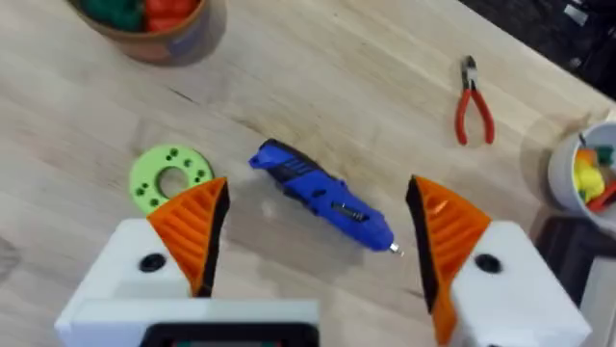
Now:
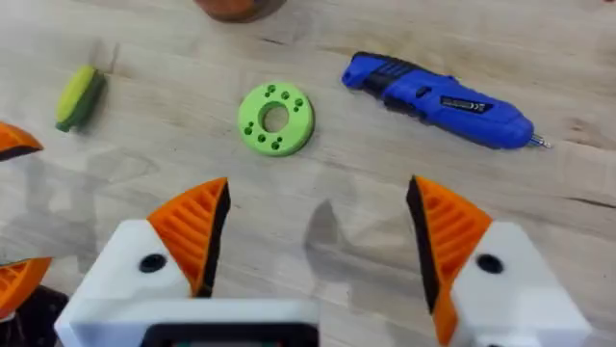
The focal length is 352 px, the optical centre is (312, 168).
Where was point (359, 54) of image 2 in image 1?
[270, 142]
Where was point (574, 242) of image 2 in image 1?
[401, 326]
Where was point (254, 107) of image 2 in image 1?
[152, 167]
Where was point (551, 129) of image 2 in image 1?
[404, 238]
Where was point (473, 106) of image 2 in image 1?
[355, 214]
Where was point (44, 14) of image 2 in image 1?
out of view
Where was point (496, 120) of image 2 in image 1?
[370, 229]
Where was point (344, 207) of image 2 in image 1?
[227, 279]
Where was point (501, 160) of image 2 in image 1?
[365, 254]
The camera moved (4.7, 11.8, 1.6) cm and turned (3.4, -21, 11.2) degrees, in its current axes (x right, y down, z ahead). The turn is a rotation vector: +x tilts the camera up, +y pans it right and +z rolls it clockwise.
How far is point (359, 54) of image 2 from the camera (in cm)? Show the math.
Same point in image 1: (270, 142)
Lens distortion: small
With the camera's turn undone = (270, 142) rotated by (-3.4, 21, -11.2) degrees = (398, 159)
Shift in y = 159 - 54 = 105 px
Pixels from centre = 159 - 168 = -9 px
Depth = (focal length * move down - pixels from centre * move ahead) / shift = (352 * 11.8 - (-9) * 1.6) / 105 = (4153.6 - (-14.4)) / 105 = 4168 / 105 = 39.7 cm
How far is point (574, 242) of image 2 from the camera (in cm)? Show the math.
Same point in image 1: (401, 326)
Lens distortion: small
With the camera's turn undone = (401, 326) rotated by (-3.4, 21, -11.2) degrees = (608, 349)
Shift in y = 349 - 242 = 107 px
Pixels from centre = 349 - 168 = 181 px
Depth = (focal length * move down - pixels from centre * move ahead) / shift = (352 * 11.8 - 181 * 1.6) / 107 = (4153.6 - 289.6) / 107 = 3864 / 107 = 36.1 cm
